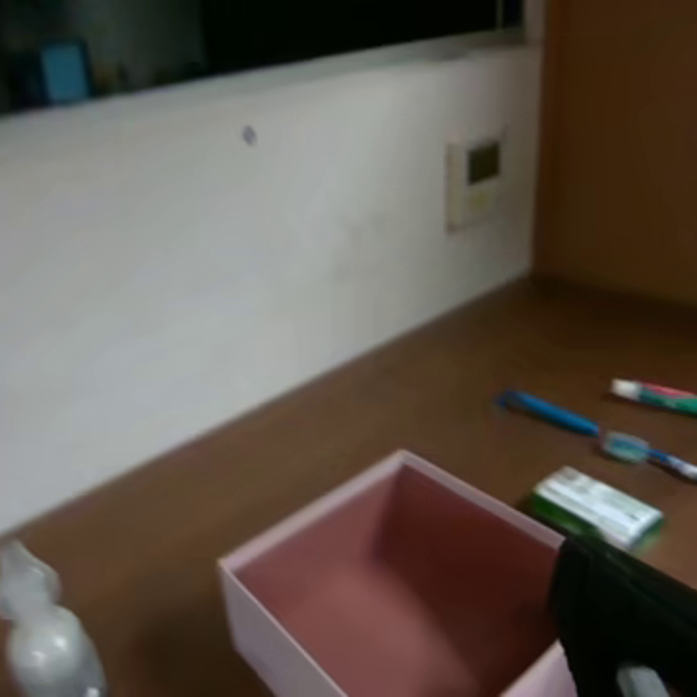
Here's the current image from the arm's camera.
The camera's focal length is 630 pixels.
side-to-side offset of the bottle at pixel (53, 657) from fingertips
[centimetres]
11.8 cm to the left.
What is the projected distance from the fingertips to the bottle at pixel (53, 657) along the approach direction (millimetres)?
173 mm.
